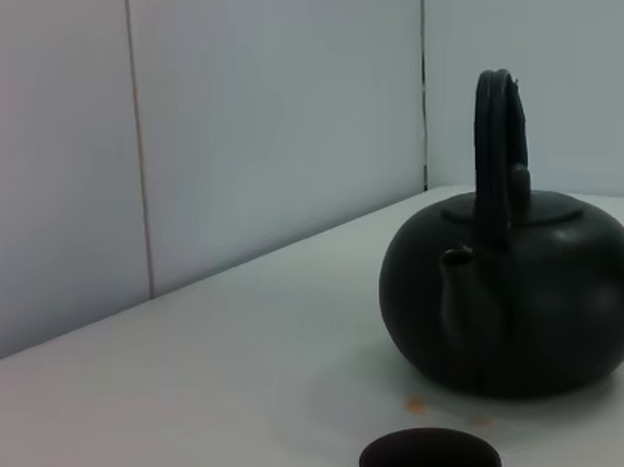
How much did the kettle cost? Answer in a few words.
Can't tell from the photo.
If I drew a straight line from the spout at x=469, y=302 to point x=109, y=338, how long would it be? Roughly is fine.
0.27 meters
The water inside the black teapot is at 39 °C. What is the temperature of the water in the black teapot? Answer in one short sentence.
The water in the black teapot is at 39 °C.
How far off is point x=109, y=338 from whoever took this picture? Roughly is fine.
0.57 meters
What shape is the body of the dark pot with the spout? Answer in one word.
Round
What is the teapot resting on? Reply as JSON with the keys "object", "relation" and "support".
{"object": "teapot", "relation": "on", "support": "white surface"}
